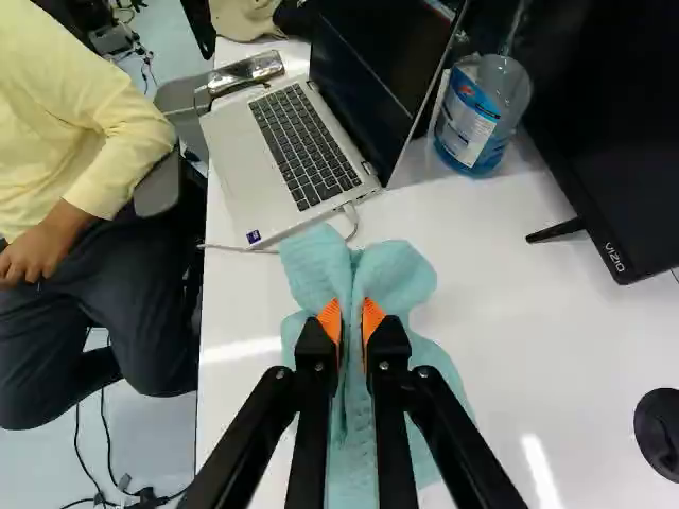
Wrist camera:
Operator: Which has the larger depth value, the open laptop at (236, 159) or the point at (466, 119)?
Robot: open laptop at (236, 159)
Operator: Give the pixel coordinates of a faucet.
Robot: No faucet in view
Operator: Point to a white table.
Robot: (520, 350)
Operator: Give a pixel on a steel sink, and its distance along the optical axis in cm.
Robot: Not visible
